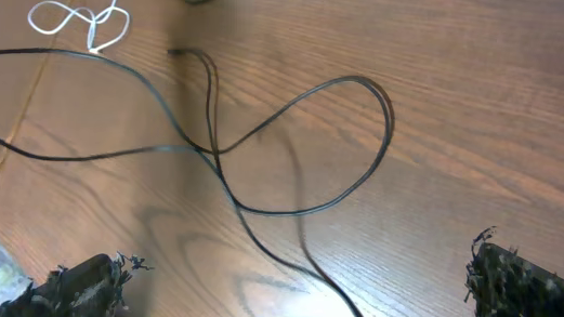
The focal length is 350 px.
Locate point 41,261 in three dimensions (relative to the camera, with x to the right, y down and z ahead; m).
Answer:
(-0.461, 0.198, 0.675)

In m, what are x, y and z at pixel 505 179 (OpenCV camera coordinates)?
(0.217, 0.020, 0.336)

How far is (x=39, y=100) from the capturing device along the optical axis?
2.602 ft

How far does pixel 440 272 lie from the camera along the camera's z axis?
0.348m

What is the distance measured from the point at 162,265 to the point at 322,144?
30.1 centimetres

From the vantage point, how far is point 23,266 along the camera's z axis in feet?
2.301

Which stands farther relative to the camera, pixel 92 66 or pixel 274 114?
pixel 92 66

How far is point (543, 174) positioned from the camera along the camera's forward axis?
1.056 ft

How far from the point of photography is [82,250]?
0.620 metres

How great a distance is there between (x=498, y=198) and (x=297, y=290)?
0.239 metres

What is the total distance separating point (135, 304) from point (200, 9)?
486 mm

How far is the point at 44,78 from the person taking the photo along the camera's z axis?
801 mm

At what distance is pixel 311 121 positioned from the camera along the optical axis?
450mm

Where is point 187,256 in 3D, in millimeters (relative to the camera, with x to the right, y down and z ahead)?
(-135, 141, 505)

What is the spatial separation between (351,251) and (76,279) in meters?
0.347

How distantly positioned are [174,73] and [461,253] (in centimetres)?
49.7

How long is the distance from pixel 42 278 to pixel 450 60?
0.772 m

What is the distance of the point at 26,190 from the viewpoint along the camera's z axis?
0.748 metres

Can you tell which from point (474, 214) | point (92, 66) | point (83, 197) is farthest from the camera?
point (92, 66)

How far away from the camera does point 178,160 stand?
1.801ft

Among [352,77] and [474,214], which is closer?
[474,214]

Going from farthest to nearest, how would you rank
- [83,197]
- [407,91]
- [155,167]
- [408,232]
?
[83,197]
[155,167]
[407,91]
[408,232]

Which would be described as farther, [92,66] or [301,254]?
[92,66]
